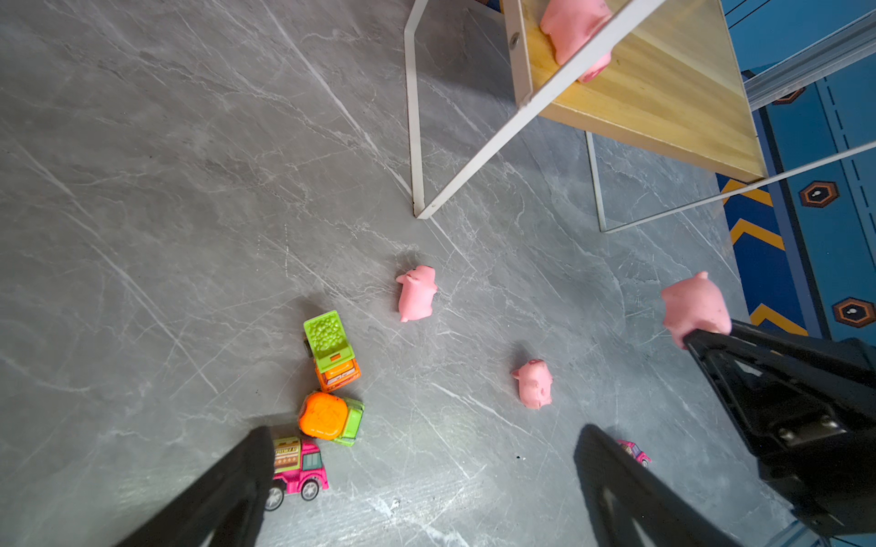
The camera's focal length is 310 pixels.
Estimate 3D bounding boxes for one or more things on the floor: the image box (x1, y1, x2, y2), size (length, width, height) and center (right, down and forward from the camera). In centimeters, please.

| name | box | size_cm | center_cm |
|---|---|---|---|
| green orange toy truck | [299, 392, 364, 447] | [4.3, 2.7, 3.7] | [-7.8, 9.5, 22.1] |
| green orange toy truck | [304, 311, 361, 393] | [5.0, 2.7, 3.8] | [-8.1, 5.4, 22.7] |

